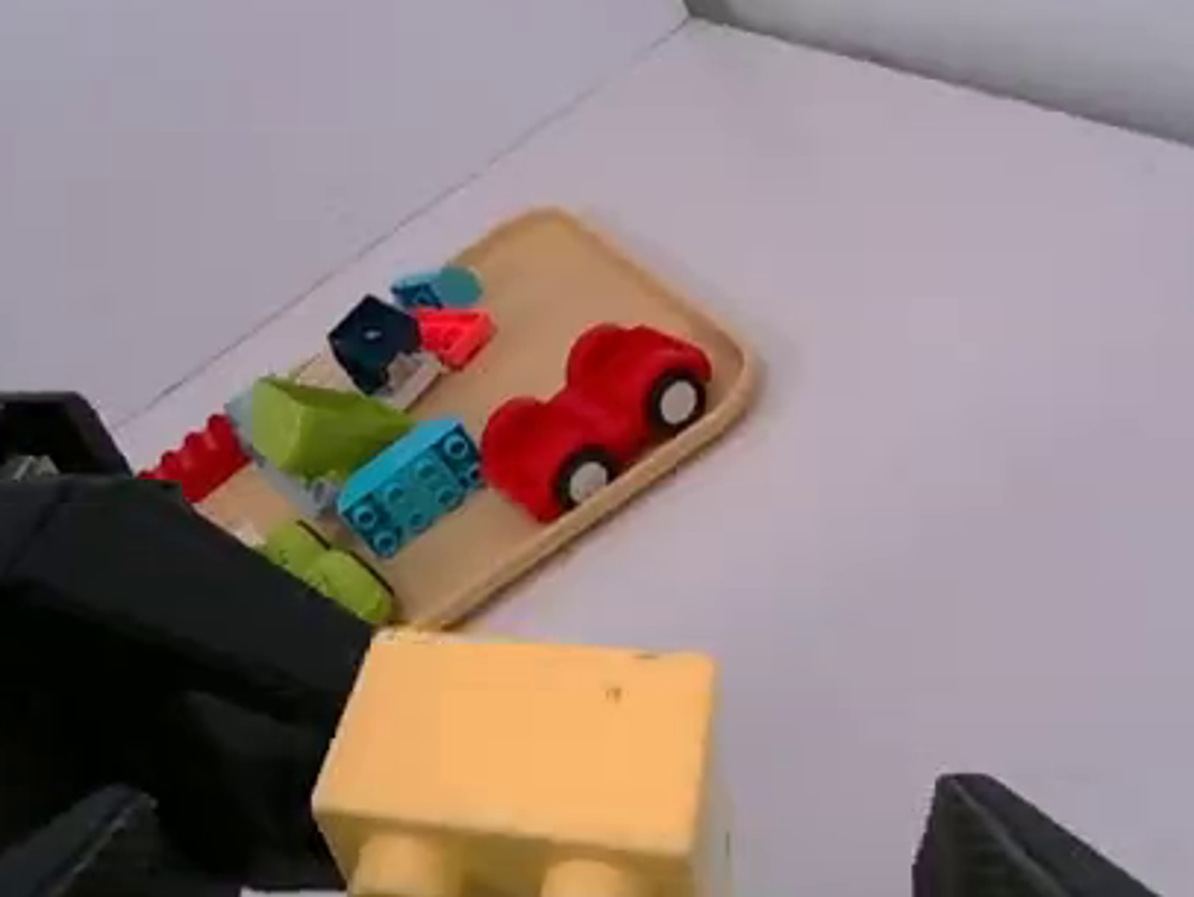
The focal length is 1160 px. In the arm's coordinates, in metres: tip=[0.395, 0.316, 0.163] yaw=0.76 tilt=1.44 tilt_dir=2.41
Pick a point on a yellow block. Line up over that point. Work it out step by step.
Yellow block: at (527, 754)
Going straight down, the gripper lands at: (547, 845)
Offset right in the image ≈ 0.001 m
Offset up in the image ≈ 0.005 m
Image right, in the arm's axes = (cos(yaw), sin(yaw)) = (cos(0.76), sin(0.76)) = (0.725, 0.689)
Image up, in the arm's axes = (-sin(yaw), cos(yaw)) = (-0.689, 0.725)
Move = offset right × image right + offset up × image up = 0.001 × (0.725, 0.689) + 0.005 × (-0.689, 0.725) = (-0.003, 0.004) m
Target = tip + move = (0.395, 0.316) + (-0.003, 0.004) = (0.392, 0.320) m
Distance to move = √((-0.003)² + 0.004²) = 0.005 m
Lined up to begin with (within 0.02 m)? 0.005 < 0.02, so yes
